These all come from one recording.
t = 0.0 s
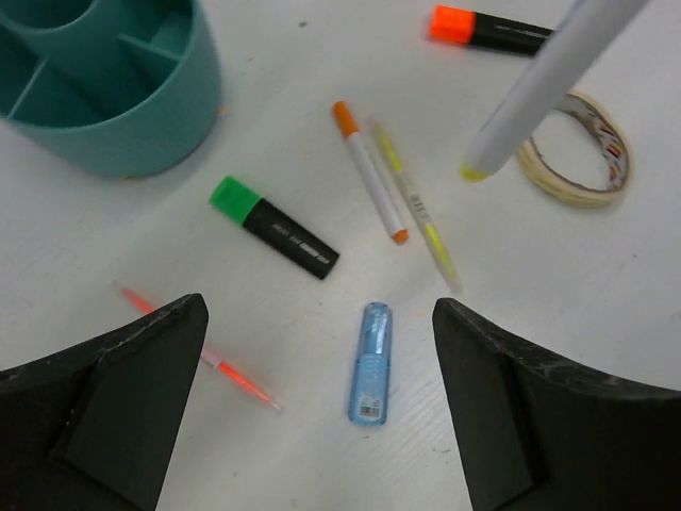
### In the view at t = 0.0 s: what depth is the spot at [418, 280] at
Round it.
32 centimeters

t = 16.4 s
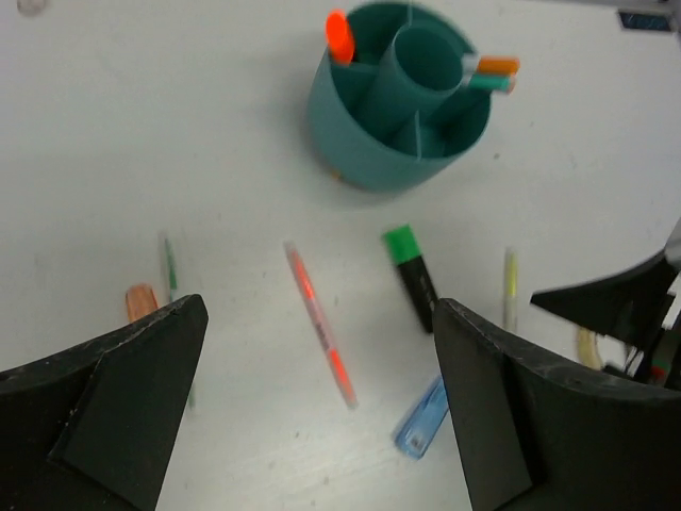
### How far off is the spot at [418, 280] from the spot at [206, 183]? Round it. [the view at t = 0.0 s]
18 centimeters

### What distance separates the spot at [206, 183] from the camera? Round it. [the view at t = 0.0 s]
33 centimeters

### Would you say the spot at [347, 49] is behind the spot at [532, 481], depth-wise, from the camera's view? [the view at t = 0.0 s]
yes

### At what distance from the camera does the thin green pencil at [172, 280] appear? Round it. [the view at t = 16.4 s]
34 centimeters

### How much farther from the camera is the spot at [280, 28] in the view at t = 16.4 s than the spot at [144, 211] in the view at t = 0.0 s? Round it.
10 centimeters

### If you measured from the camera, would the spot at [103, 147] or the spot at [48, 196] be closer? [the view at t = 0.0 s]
the spot at [103, 147]

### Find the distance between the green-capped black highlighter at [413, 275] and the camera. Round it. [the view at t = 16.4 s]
39 centimeters

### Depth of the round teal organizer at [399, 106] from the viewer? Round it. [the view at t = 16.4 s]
33 centimeters

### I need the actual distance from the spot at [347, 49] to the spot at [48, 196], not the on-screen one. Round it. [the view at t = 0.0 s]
27 centimeters

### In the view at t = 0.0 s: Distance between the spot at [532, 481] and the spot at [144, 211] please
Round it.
32 centimeters

